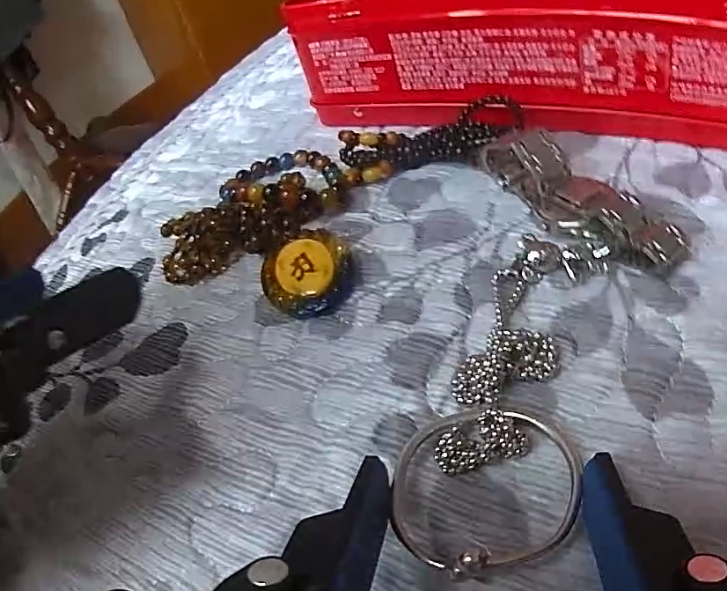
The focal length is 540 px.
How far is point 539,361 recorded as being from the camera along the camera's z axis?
5.65 inches

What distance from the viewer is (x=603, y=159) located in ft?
0.639

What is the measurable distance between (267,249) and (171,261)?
0.166ft

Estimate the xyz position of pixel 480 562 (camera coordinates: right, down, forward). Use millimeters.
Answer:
(25, 62, 113)

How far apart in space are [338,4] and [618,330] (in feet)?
0.585

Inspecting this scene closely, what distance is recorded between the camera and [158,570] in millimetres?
137

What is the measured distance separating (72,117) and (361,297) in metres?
1.916

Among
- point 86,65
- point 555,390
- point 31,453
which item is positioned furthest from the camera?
point 86,65

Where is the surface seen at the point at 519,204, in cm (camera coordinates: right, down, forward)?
(5.6, -3.4, 19.1)

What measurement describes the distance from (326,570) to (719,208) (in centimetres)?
17.1

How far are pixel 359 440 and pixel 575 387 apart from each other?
0.061 meters

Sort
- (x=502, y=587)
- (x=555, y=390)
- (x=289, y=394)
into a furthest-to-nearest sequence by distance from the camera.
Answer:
1. (x=289, y=394)
2. (x=555, y=390)
3. (x=502, y=587)

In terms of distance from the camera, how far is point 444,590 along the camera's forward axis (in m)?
0.111

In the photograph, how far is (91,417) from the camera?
18.9 cm

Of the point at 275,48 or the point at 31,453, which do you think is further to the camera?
the point at 275,48

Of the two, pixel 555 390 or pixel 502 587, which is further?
pixel 555 390

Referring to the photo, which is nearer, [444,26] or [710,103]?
[710,103]

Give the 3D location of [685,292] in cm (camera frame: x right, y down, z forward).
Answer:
(9.6, -0.2, 14.2)

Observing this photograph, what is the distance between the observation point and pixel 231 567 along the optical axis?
0.430ft

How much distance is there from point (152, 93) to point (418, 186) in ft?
6.338

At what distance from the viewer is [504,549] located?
113mm

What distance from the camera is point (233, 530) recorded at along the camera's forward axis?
5.48 inches

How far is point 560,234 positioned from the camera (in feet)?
0.569
